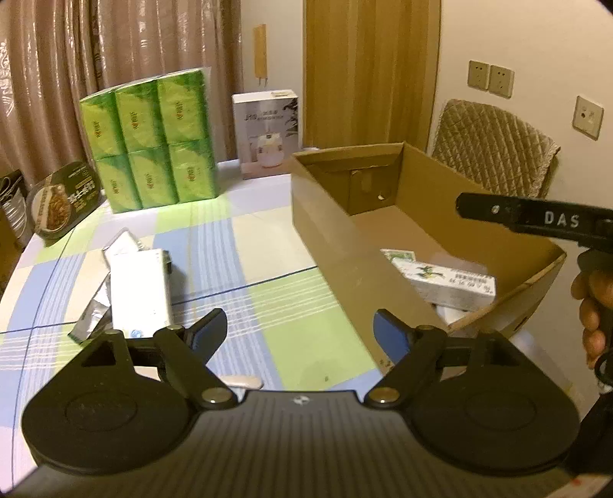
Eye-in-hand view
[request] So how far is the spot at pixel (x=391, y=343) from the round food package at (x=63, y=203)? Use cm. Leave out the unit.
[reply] 65.5
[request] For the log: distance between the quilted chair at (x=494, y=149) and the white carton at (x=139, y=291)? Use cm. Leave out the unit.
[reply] 86.6
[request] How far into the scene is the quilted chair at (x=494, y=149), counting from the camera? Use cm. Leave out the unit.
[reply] 63.5
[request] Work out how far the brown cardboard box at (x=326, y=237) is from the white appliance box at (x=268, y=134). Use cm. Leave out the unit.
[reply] 34.3
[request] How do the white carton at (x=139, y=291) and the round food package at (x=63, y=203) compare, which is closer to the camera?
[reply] white carton
